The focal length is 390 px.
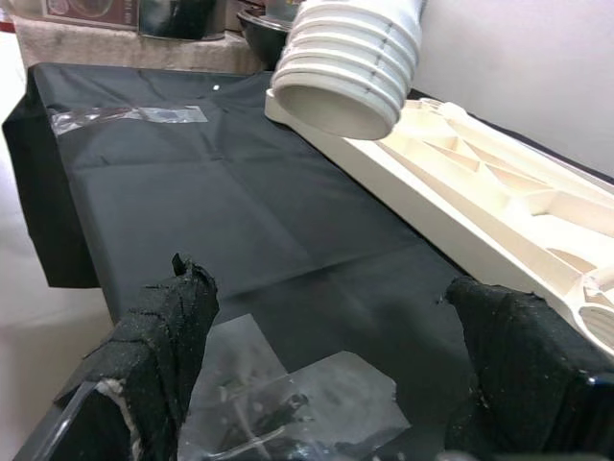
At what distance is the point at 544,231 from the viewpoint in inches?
17.04

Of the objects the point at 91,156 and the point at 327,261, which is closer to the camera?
the point at 327,261

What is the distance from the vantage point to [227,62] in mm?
1032

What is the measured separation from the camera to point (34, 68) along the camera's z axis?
1.856 ft

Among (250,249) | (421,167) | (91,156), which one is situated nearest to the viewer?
(250,249)

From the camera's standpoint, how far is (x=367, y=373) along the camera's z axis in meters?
0.231

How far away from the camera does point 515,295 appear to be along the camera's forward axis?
0.274ft

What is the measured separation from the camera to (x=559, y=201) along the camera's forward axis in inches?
18.58

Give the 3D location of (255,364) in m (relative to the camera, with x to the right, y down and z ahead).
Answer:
(-0.031, 0.076, 0.221)

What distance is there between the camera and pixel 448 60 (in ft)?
2.932

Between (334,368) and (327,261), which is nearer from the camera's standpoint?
(334,368)

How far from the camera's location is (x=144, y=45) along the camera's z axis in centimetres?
89.7

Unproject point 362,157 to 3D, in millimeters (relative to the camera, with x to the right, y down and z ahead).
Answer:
(58, -84, 444)

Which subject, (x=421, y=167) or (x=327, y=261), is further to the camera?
(x=421, y=167)

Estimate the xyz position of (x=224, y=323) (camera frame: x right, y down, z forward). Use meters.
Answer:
(-0.053, 0.057, 0.241)

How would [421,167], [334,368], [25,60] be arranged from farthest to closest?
1. [25,60]
2. [421,167]
3. [334,368]

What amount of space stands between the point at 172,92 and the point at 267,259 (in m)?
0.398

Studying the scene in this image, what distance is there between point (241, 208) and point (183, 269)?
0.811 ft

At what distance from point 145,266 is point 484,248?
0.888ft

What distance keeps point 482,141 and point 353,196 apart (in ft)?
1.075

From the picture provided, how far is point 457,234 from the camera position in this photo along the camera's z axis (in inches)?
13.94

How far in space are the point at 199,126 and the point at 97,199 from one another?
0.197 metres

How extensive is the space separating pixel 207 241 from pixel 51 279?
27.38 inches
